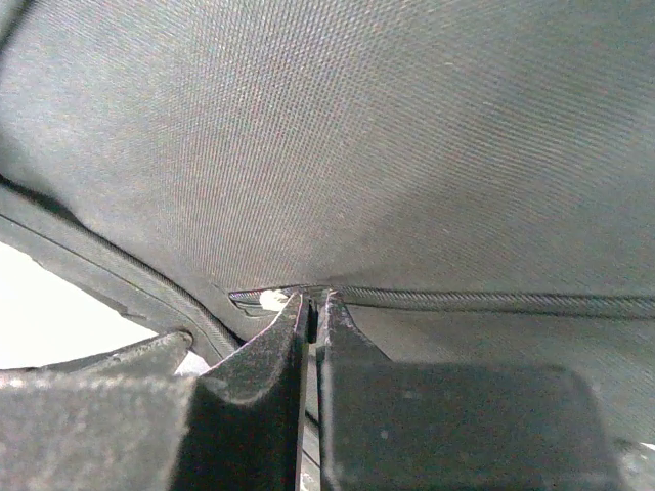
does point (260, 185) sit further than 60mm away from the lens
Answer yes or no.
Yes
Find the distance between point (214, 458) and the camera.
41mm
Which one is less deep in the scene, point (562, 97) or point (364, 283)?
Point (562, 97)
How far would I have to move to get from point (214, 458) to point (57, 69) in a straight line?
155mm
